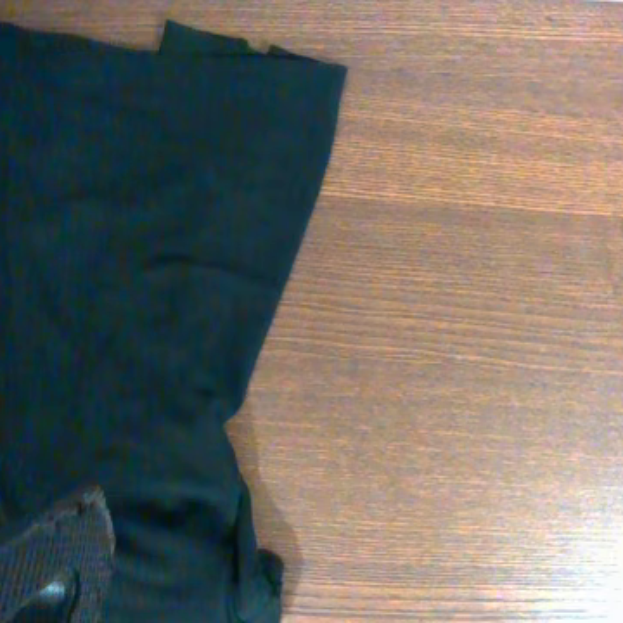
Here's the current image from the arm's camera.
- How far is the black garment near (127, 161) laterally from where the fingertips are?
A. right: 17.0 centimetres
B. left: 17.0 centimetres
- B. left: 17.0 centimetres
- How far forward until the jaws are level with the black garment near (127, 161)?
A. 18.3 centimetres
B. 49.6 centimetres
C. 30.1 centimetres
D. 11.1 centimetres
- C. 30.1 centimetres
